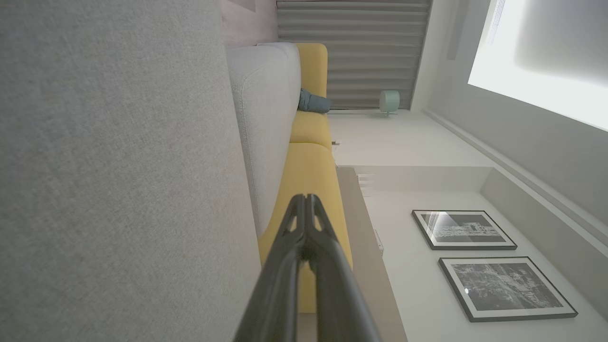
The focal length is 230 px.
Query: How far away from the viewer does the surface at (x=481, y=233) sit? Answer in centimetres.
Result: Looks like 170.0 centimetres.
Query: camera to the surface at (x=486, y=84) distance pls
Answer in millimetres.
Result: The depth is 2438 millimetres.
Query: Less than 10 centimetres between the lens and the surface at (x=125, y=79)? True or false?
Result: False
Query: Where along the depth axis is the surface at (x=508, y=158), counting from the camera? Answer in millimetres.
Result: It's roughly 2139 millimetres from the lens.
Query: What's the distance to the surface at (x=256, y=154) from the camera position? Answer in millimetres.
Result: The depth is 666 millimetres.
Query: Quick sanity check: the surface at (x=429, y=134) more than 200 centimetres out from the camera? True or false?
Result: True
